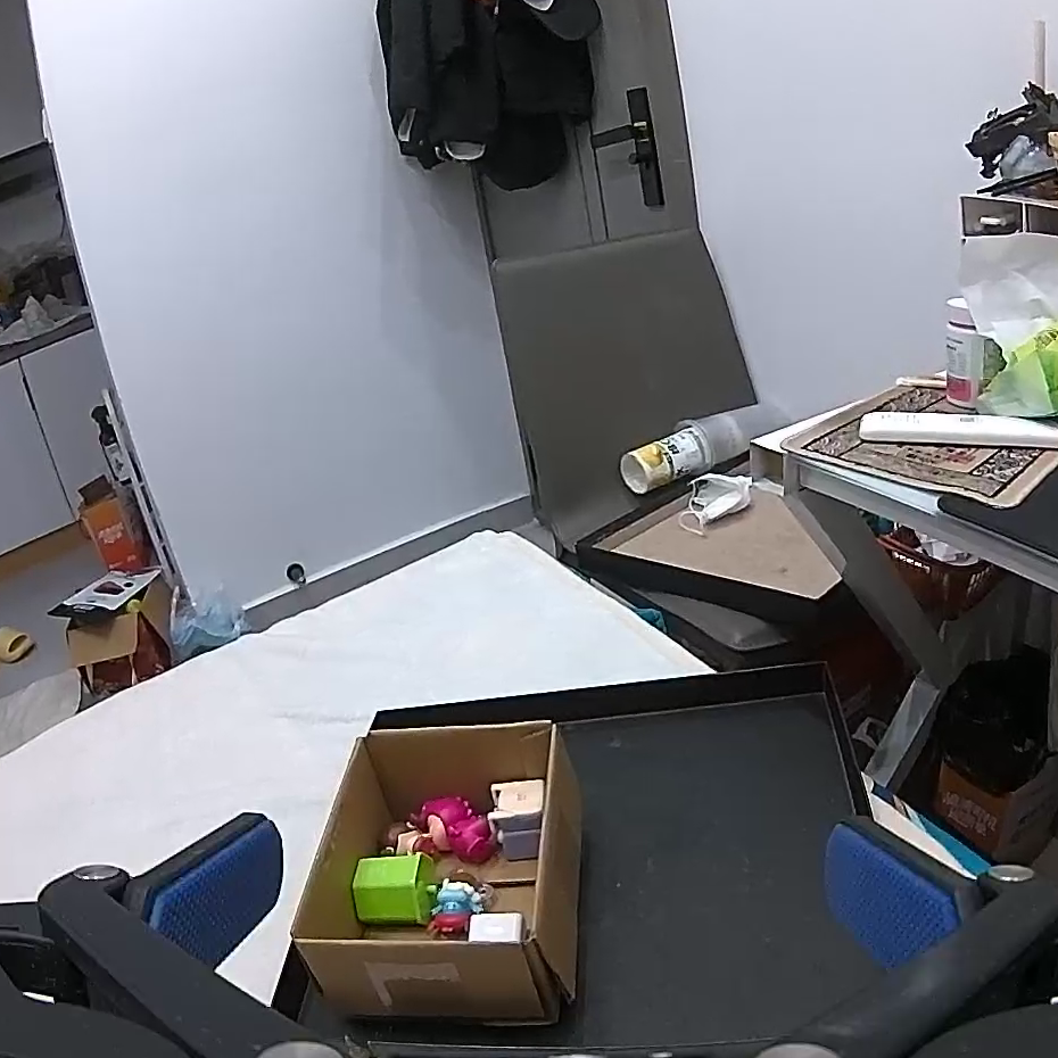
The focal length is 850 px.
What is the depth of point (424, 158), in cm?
168.9
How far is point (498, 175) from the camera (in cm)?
153.9
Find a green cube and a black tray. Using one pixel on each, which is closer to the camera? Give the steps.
Green cube: at (397, 886), depth ≈ 56.4 cm
Black tray: at (719, 783), depth ≈ 67.3 cm
Comparison: 56.4 < 67.3
Answer: green cube
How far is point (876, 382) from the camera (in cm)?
111.0
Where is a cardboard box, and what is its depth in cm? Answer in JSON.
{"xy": [365, 968], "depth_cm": 47.9}
